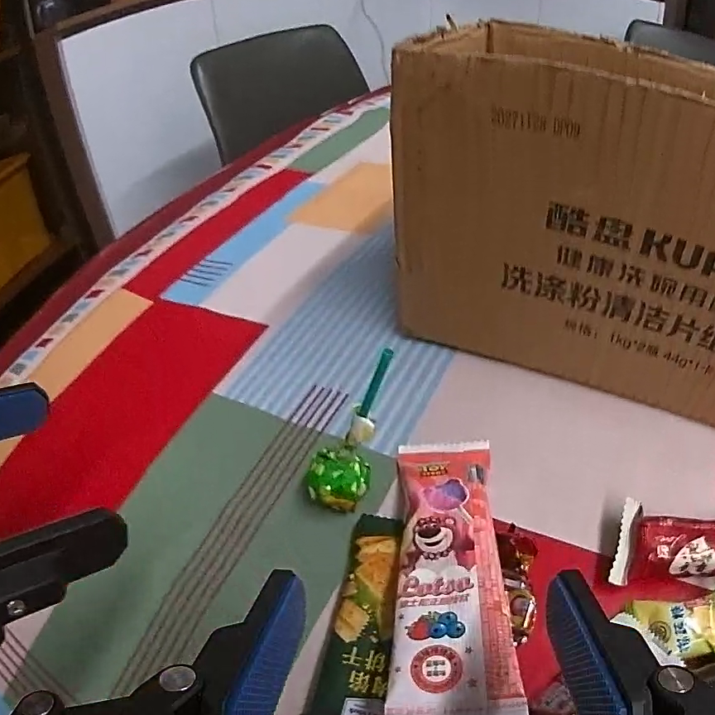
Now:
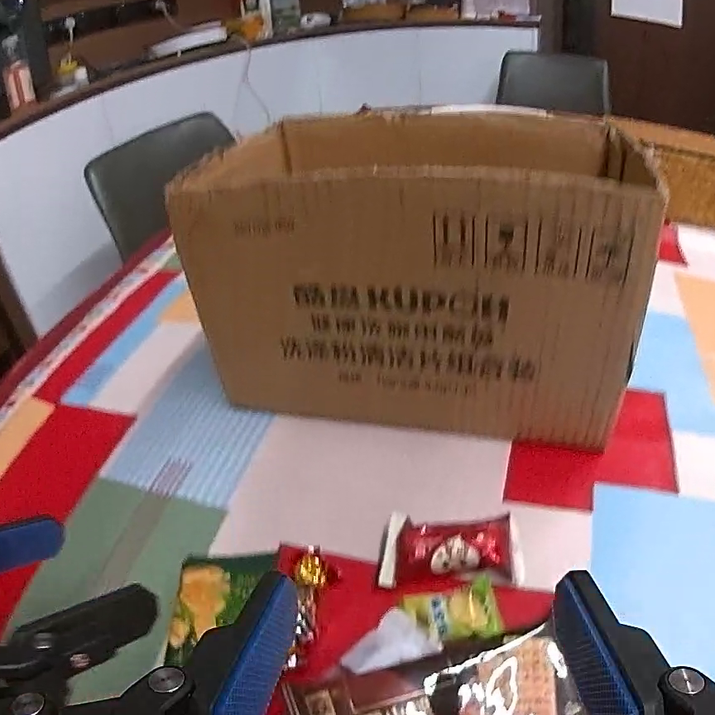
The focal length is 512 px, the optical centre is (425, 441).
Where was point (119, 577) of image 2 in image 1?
[247, 526]
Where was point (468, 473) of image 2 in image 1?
[686, 462]
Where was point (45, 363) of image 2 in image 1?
[142, 252]
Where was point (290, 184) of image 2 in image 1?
[591, 79]
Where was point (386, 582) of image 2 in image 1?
[616, 579]
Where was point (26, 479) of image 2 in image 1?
[111, 387]
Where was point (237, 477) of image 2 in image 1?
[411, 421]
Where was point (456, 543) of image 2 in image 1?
[700, 544]
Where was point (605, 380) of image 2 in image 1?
out of view
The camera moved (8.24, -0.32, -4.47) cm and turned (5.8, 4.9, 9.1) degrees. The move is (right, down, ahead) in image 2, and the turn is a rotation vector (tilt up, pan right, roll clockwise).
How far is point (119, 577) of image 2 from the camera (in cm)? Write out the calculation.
Same point in image 1: (247, 526)
Lens distortion: too large to triangulate
Depth: about 23.2 cm
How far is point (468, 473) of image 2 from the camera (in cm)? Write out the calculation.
Same point in image 1: (686, 462)
Lens distortion: too large to triangulate
Depth: about 27.3 cm
